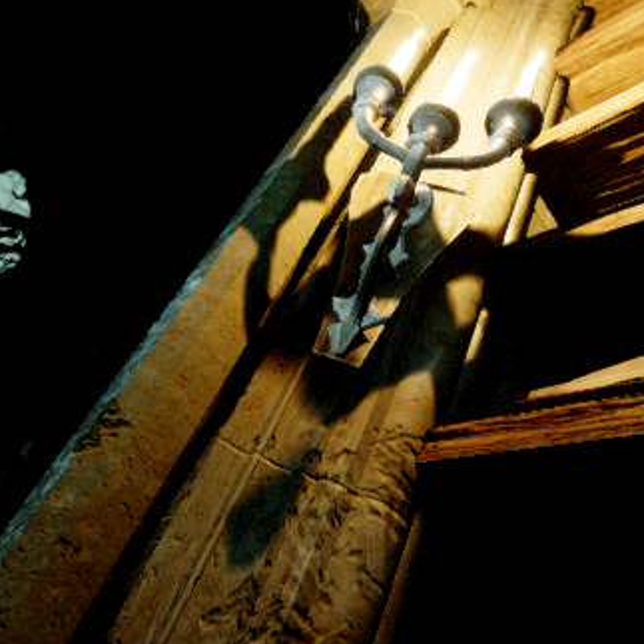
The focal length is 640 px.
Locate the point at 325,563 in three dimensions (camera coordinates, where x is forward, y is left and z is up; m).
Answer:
(1.08, 0.00, -0.42)

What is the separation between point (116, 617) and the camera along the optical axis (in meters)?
0.96

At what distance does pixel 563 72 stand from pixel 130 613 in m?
2.19

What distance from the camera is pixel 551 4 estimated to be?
2.57 metres

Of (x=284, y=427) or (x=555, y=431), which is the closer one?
(x=555, y=431)

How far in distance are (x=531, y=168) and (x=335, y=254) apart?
737 mm

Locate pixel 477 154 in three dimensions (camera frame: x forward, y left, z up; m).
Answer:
(1.47, -0.34, 0.36)

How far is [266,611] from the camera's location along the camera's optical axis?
3.30 ft

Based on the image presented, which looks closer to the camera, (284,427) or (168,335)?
(284,427)

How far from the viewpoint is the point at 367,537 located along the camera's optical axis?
1.10 meters

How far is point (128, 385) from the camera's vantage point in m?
1.23

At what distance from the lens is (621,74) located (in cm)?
226

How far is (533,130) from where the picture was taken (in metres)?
1.57

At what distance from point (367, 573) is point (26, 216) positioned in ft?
75.0

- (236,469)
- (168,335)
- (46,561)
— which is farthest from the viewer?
(168,335)

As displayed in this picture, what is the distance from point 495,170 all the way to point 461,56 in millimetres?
588

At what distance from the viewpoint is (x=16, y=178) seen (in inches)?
840

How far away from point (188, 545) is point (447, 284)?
850 mm

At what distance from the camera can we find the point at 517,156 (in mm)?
1916

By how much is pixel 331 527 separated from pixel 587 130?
1.30 meters

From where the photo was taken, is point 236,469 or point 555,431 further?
point 236,469

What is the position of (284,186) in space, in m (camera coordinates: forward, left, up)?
(1.68, 0.10, 0.34)

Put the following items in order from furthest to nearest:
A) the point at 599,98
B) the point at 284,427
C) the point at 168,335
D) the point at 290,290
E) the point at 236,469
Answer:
the point at 599,98 → the point at 290,290 → the point at 168,335 → the point at 284,427 → the point at 236,469
